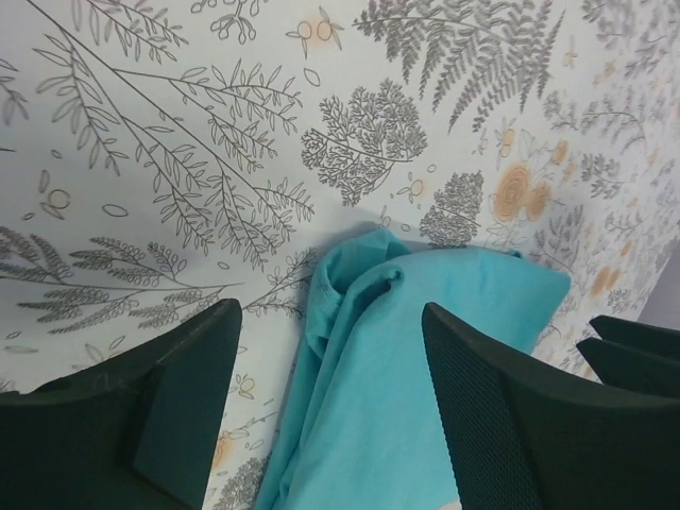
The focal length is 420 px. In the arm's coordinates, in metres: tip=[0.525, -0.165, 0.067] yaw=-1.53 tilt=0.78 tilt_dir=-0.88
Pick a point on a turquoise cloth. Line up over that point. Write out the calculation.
Turquoise cloth: at (362, 443)
Where the gripper would land: (261, 263)
Gap right in the picture ≈ 0.036 m
Gap up in the picture ≈ -0.107 m
Picture right, in the arm's axes = (cos(yaw), sin(yaw)) = (cos(-1.53), sin(-1.53)) = (0.041, -0.999)
Picture up, in the arm's axes = (-sin(yaw), cos(yaw)) = (0.999, 0.041)
Move = gap right × picture right + gap up × picture up = 0.036 × (0.041, -0.999) + (-0.107) × (0.999, 0.041) = (-0.105, -0.040) m
Goal = tip + move = (0.525, -0.165) + (-0.105, -0.040) = (0.420, -0.205) m
Length of the move = √((-0.105)² + (-0.040)²) = 0.112 m
Lined up before moving (within 0.02 m)? 0.112 ≥ 0.02, so no
